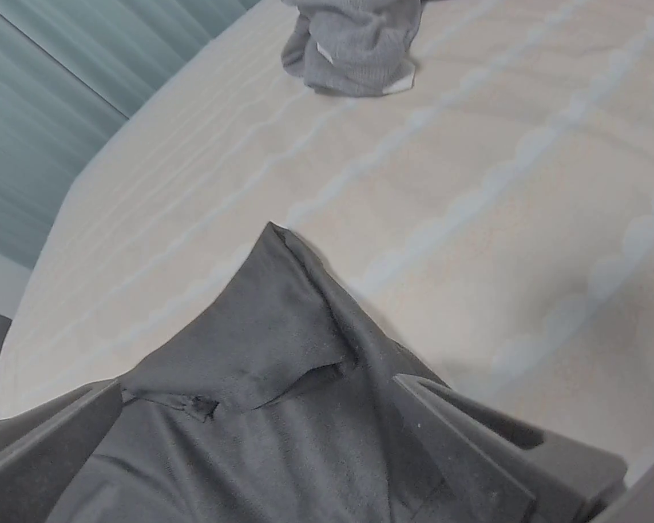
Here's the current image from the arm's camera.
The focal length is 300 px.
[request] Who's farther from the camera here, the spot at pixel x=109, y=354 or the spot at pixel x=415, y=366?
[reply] the spot at pixel x=109, y=354
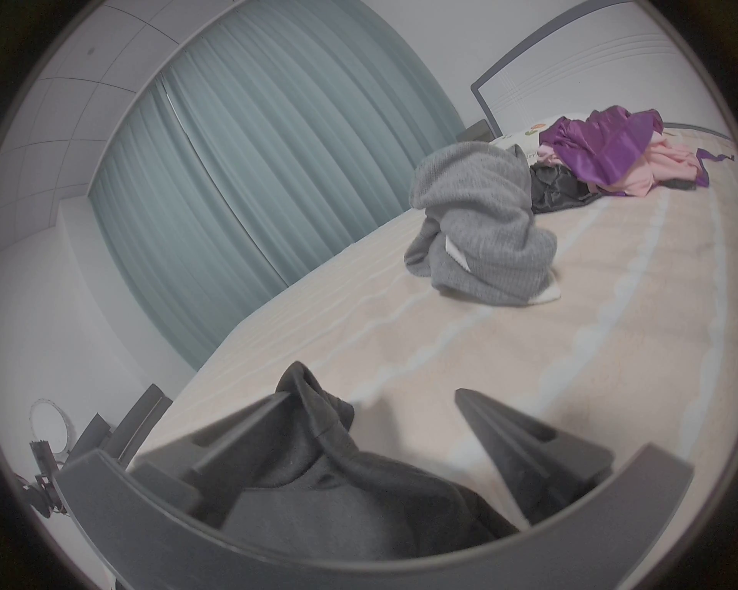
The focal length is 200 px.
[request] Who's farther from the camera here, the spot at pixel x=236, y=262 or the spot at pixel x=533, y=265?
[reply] the spot at pixel x=236, y=262
